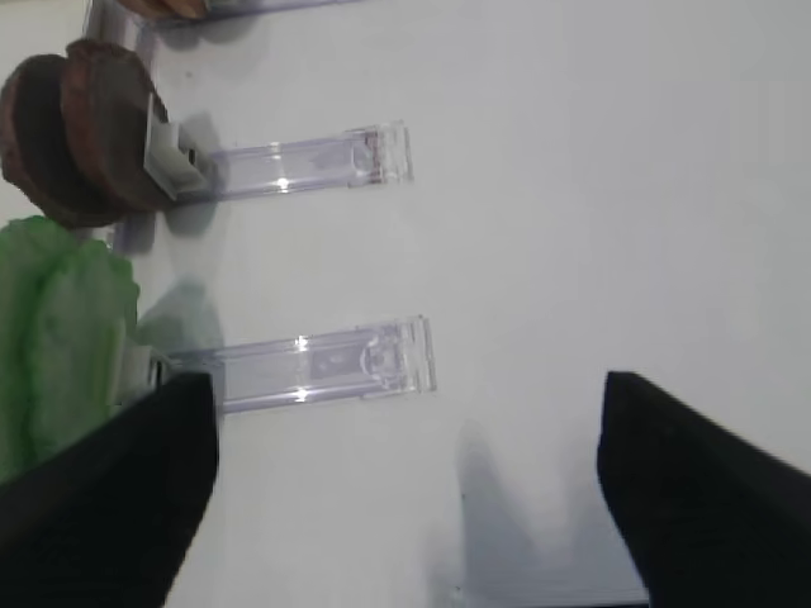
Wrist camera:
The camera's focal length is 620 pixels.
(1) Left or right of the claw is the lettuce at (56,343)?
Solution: Easy: left.
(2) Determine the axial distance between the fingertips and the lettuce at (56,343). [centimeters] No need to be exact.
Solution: Approximately 10 cm.
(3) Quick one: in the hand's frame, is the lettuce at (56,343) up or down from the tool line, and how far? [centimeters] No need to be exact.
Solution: The gripper should go 4 cm down.
